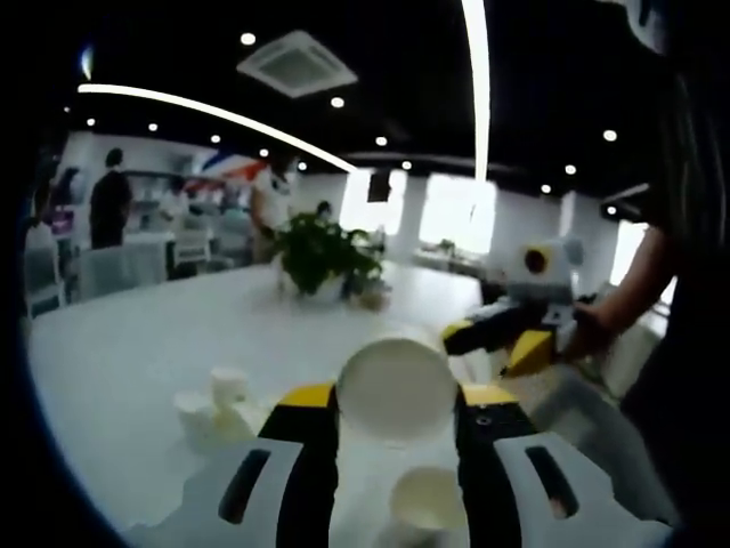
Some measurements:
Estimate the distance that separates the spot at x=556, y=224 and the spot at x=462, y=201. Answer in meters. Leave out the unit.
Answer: 2.1
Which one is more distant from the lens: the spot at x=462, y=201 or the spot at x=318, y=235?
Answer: spot at x=462, y=201
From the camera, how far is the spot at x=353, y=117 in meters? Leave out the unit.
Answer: 3.2
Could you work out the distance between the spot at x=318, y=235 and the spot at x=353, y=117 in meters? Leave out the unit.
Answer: 3.5
